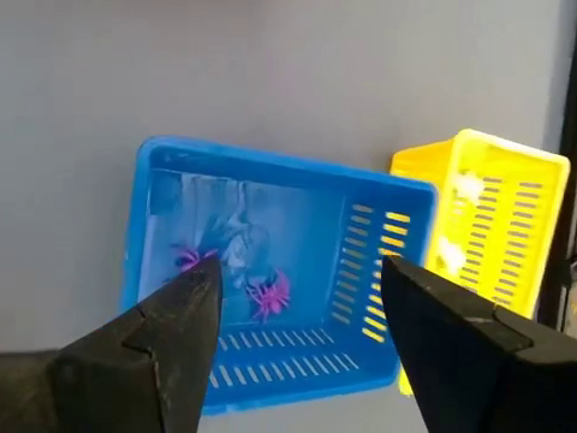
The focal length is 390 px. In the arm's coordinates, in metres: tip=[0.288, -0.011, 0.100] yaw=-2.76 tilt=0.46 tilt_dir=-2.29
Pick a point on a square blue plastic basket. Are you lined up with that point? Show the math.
Square blue plastic basket: pixel (243, 229)
Spot straight below the gripper: (200, 220)
Offset right in the picture ≈ 0.024 m
Offset up in the picture ≈ -0.007 m
Picture right, in the arm's axes = (cos(yaw), sin(yaw)) = (cos(-2.76), sin(-2.76)) = (-0.928, -0.372)
Picture up, in the arm's axes = (-sin(yaw), cos(yaw)) = (0.372, -0.928)
Move = offset right × picture right + offset up × picture up = 0.024 × (-0.928, -0.372) + (-0.007) × (0.372, -0.928) = (-0.025, -0.002) m
Target = tip + move = (0.288, -0.011) + (-0.025, -0.002) = (0.263, -0.013) m
Distance to move = √((-0.025)² + (-0.002)²) = 0.025 m
Lined up (within 0.02 m)? 0.025 ≥ 0.02, so no
